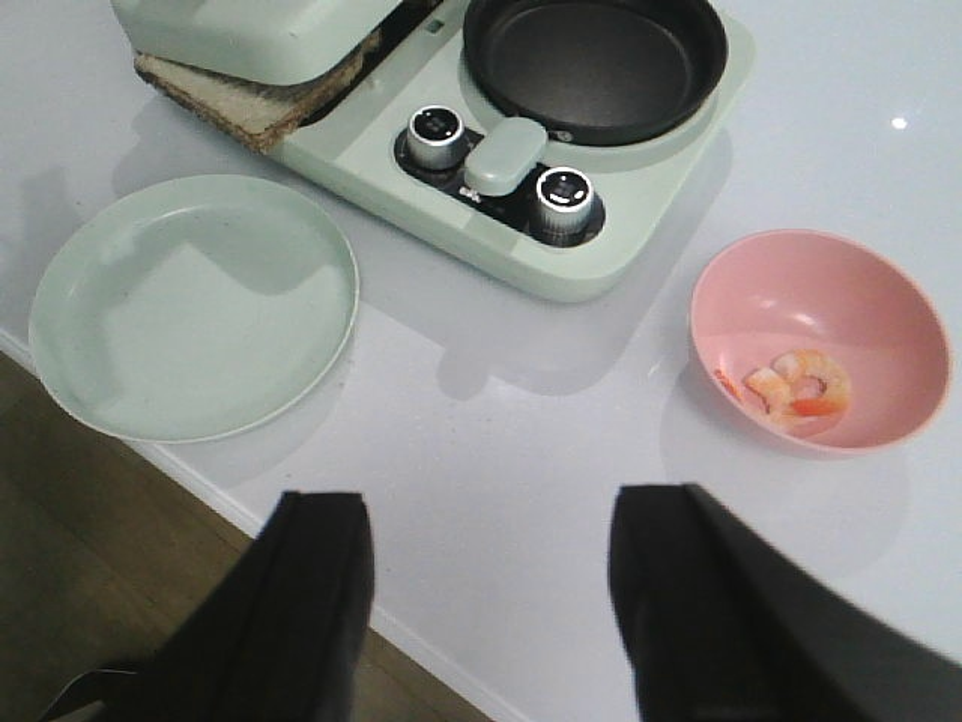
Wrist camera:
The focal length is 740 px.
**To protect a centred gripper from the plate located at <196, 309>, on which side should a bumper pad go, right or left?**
left

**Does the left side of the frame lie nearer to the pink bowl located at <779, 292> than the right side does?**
no

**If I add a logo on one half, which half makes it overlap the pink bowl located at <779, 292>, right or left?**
right

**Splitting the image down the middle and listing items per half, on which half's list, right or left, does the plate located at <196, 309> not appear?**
right

